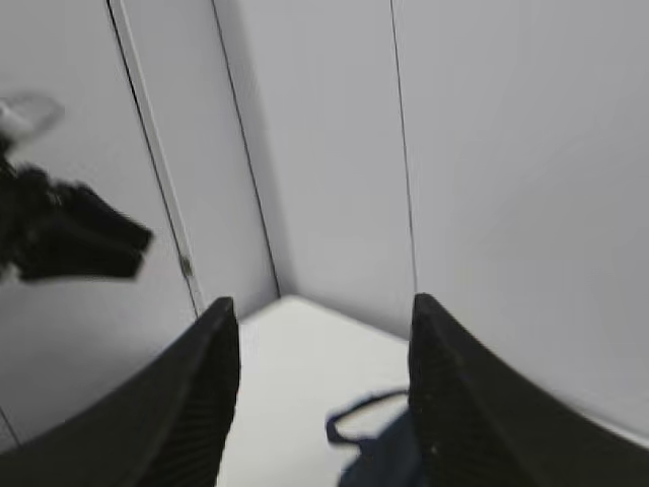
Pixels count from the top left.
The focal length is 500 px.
<question>how far point 523,385 from point 8,297
Give it in cm.</question>
<answer>86.0</answer>
<question>Is point 8,297 nearer to the point the photo was taken from than point 599,116? Return a boolean.</question>
<answer>False</answer>
<question>Depth to point 556,137, please. Give it in cm.</question>
<answer>54.4</answer>
<question>Say whether point 183,68 is located less than 70 cm from the camera that shot this. Return a boolean.</question>
<answer>False</answer>
